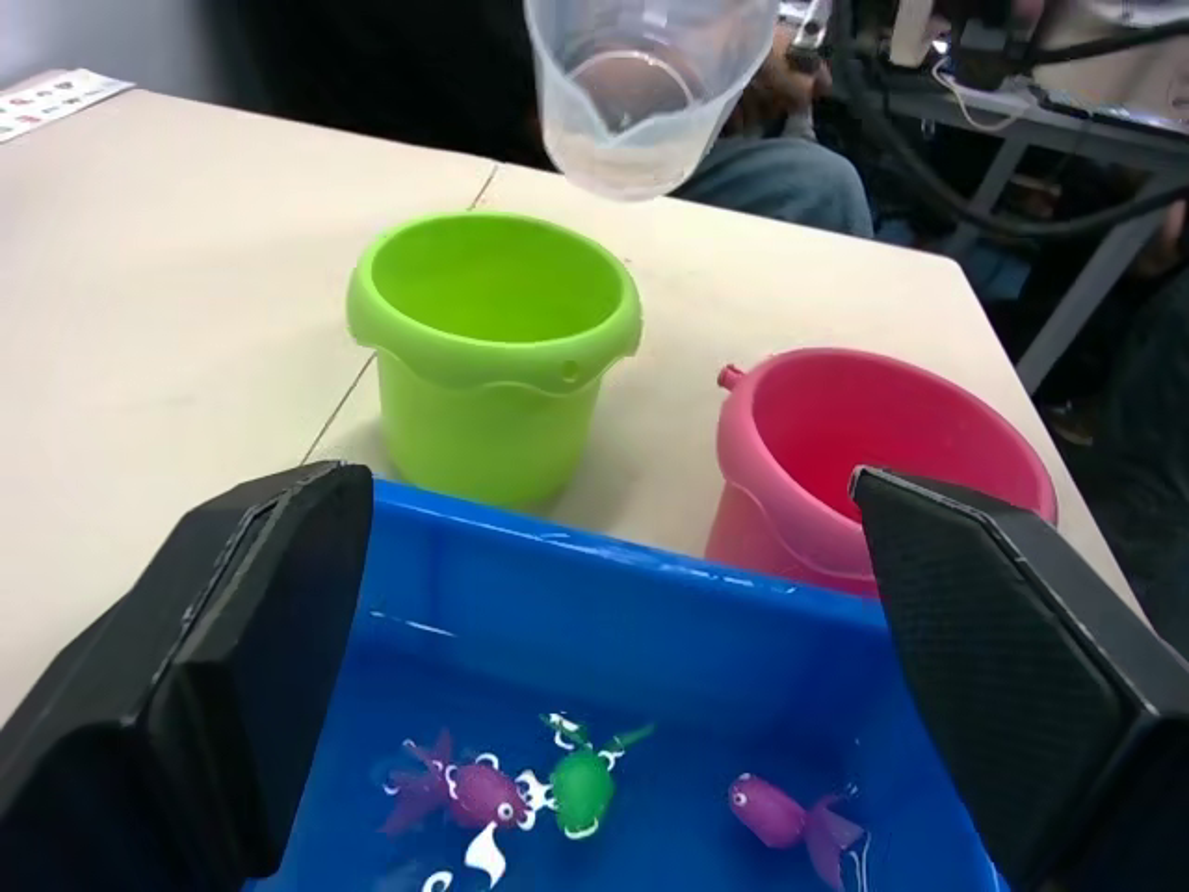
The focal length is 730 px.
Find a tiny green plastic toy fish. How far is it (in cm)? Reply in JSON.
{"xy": [584, 788], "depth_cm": 19.9}
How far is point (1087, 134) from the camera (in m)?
0.932
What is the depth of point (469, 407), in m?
0.248
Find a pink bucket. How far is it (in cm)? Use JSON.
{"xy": [820, 391], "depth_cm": 27.7}
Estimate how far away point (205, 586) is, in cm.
6.2
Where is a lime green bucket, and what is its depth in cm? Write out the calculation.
Position in the image: (522, 357)
Edge pixels: (347, 320), (599, 383)
Span in pixels = √((599 − 347)² + (383 − 320)²) = 260 px
True span ≈ 9.0 cm
Distance from the camera = focal length × true span ÷ span in pixels = 730 × 9.0 ÷ 260 = 25.3 cm
